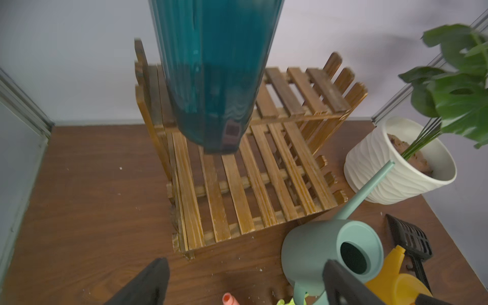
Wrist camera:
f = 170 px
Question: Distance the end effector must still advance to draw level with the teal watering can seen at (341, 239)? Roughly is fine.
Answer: About 14 cm.

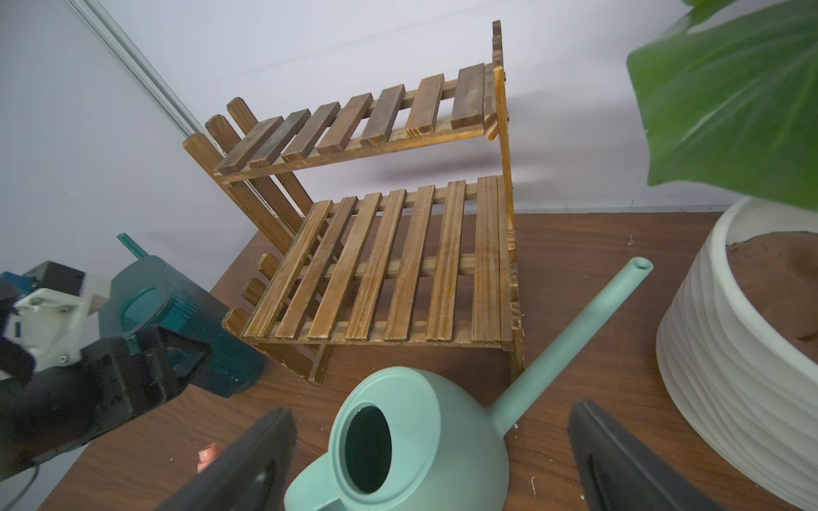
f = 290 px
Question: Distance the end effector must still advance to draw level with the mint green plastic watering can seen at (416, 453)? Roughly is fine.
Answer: About 5 cm.

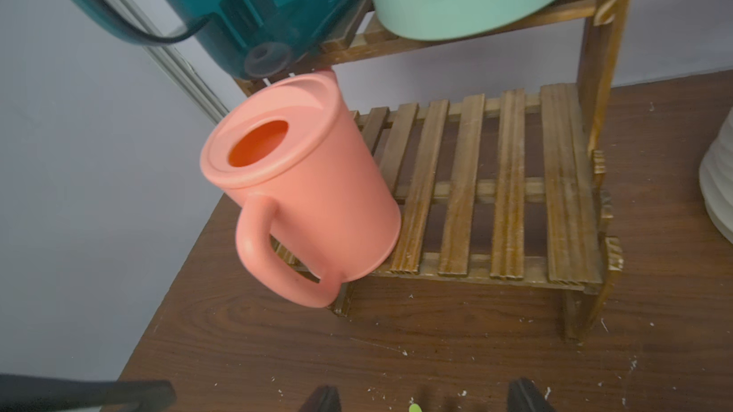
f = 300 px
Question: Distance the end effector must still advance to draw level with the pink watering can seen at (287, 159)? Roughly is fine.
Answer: About 10 cm.

